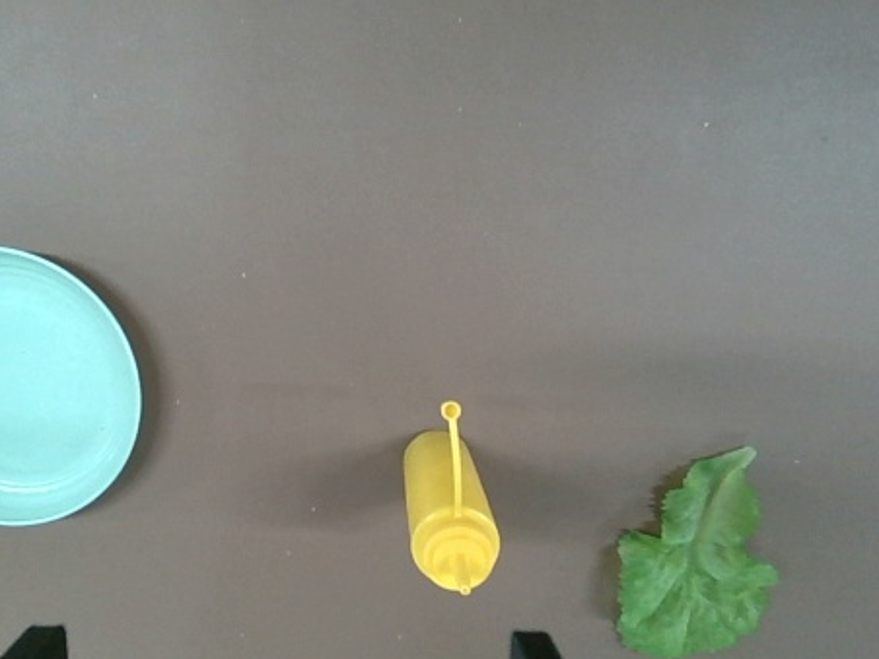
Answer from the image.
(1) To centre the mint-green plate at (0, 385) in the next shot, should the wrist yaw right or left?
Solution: Left.
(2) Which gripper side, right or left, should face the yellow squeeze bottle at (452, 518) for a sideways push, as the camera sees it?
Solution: Right.
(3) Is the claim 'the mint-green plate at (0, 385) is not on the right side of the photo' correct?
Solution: Yes.
